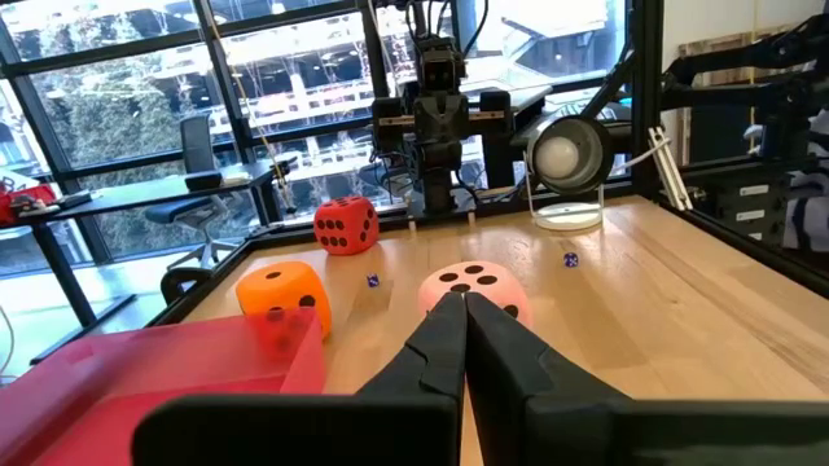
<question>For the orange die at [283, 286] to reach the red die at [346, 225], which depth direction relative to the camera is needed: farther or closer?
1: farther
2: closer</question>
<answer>1</answer>
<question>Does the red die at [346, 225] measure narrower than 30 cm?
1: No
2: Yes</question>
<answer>2</answer>
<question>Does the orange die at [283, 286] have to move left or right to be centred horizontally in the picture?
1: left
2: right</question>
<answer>2</answer>
